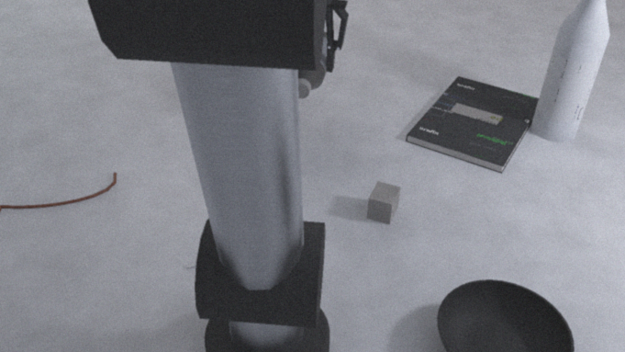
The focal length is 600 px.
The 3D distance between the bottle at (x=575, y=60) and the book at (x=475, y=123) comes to seven inches.
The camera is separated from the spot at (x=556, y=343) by twenty-seven inches.
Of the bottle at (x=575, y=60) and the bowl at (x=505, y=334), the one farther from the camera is the bottle.
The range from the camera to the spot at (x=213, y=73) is fourteen inches.
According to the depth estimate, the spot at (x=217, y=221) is nineteen inches from the camera.
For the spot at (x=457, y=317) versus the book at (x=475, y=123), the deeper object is the book at (x=475, y=123).
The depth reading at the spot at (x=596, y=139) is forty-one inches.
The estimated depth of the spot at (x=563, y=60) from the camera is thirty-eight inches.
